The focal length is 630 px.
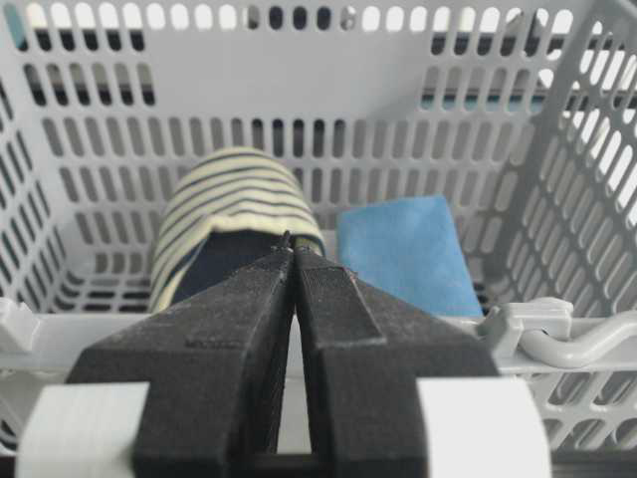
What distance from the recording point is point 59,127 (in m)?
0.508

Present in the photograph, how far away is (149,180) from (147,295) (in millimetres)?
100

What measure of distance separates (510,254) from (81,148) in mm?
381

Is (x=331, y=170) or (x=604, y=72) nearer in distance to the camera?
(x=604, y=72)

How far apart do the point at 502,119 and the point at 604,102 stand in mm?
94

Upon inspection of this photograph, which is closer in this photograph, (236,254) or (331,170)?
(236,254)

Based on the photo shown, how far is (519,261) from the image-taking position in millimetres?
536

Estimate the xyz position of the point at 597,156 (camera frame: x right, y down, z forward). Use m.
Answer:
(0.197, -0.053, 0.427)

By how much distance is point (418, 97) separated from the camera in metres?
0.496

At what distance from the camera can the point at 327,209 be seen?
1.820 ft

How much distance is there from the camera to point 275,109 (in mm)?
500

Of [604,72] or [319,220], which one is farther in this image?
[319,220]

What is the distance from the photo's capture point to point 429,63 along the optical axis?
1.565ft

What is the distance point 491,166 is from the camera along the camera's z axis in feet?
1.743

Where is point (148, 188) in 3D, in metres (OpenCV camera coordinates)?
(-0.139, -0.041, 0.556)

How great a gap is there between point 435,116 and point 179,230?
8.87 inches

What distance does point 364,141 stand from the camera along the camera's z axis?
522mm

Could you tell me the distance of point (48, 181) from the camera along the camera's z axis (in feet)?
1.709

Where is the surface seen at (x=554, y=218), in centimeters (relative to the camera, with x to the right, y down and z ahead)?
(18.8, -1.2, 48.0)

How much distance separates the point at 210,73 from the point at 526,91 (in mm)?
245

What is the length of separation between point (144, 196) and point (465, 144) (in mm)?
279
